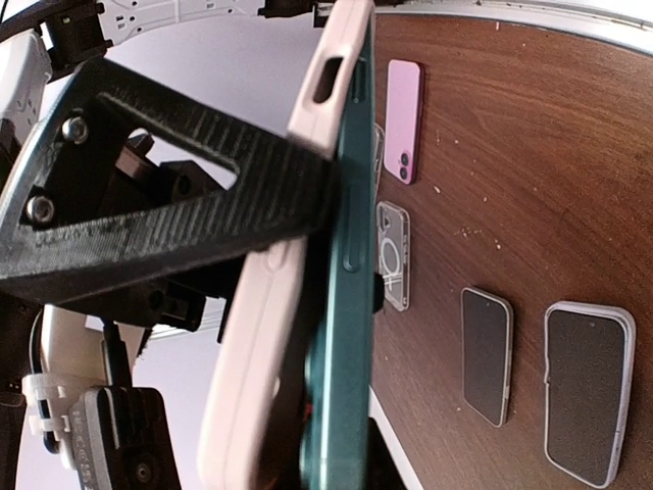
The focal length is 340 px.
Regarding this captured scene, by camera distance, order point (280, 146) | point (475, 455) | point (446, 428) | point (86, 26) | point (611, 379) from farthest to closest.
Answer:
point (446, 428) > point (475, 455) > point (86, 26) > point (611, 379) > point (280, 146)

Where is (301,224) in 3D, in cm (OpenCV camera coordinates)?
(-0.6, -0.5, 5.9)

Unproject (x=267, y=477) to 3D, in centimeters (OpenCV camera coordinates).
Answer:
(-1.4, 4.4, 5.8)

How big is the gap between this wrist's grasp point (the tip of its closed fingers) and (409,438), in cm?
57.0

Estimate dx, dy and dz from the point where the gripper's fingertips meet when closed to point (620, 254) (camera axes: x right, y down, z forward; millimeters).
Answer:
(179, -54, 73)

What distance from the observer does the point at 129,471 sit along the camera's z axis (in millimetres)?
87

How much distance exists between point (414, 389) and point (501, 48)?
478 millimetres

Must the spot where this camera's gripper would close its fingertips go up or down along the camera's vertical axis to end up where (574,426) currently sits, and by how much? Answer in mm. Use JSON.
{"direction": "down", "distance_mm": 79}

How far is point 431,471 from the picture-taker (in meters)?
0.495

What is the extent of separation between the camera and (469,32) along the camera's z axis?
24.3 cm

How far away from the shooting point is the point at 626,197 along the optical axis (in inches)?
6.11

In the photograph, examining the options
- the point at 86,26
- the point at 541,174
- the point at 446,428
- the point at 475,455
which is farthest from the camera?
the point at 446,428

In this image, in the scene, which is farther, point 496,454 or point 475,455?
point 475,455

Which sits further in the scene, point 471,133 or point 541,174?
point 471,133

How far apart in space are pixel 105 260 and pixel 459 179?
0.317m

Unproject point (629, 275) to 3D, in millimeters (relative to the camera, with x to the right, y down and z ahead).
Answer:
(185, 12, 162)

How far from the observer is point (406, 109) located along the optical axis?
14.30 inches

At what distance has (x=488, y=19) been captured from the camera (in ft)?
0.714

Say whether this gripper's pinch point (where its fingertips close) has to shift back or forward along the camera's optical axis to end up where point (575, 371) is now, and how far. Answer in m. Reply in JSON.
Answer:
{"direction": "forward", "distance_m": 0.107}

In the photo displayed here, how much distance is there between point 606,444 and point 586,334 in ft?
0.289

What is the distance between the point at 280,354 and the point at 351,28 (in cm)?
8.6

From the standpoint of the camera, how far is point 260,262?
0.062 m

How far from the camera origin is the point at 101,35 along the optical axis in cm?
26.8

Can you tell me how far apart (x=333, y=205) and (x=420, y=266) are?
1.238 ft

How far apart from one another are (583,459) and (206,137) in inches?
12.43

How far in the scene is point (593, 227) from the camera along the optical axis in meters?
0.184

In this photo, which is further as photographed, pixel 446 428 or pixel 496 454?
pixel 446 428
